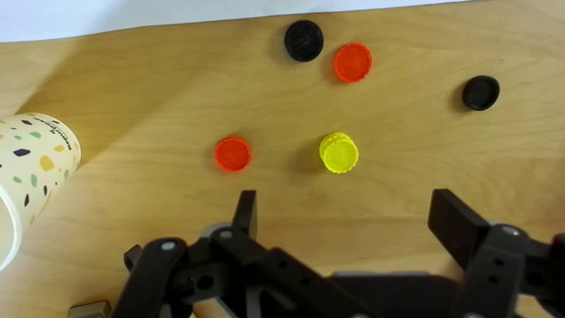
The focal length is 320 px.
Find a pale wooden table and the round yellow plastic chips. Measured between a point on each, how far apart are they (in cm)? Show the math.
Pale wooden table: at (419, 145), depth ~ 31.4 cm
Round yellow plastic chips: at (339, 153), depth ~ 29.0 cm
Difference across the image ~ 8.2 cm
Depth difference = 31.4 - 29.0 = 2.4 cm
Distance = sqrt(difference across the image**2 + depth difference**2) = sqrt(8.2**2 + 2.4**2) = 8.5 cm
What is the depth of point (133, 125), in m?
0.276
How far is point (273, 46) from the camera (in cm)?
26.5
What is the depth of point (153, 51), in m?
0.256
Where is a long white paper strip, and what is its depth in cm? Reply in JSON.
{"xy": [133, 13], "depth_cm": 24.5}
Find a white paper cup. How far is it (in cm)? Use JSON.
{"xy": [42, 155], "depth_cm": 22.1}
